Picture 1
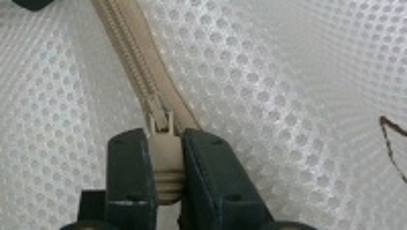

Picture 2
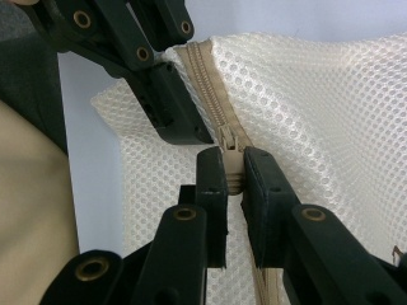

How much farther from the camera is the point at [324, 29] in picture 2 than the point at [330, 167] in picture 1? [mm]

64 millimeters

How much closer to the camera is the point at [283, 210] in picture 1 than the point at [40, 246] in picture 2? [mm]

108 millimeters

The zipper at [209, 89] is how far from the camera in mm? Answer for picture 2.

approx. 110 millimeters

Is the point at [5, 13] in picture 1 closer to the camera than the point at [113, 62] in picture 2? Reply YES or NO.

NO

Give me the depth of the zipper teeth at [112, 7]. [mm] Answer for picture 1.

approx. 105 millimeters

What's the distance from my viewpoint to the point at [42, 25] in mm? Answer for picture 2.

approx. 110 millimeters

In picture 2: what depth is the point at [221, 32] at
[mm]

approx. 165 millimeters

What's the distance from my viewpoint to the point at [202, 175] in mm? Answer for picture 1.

approx. 84 millimeters

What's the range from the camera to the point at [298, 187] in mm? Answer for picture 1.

approx. 100 millimeters

